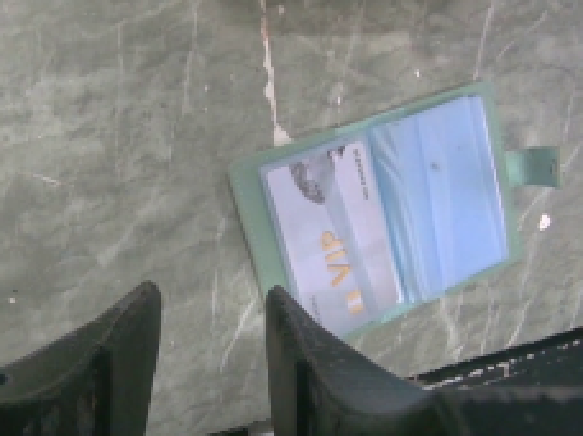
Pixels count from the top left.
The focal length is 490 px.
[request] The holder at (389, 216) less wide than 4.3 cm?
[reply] No
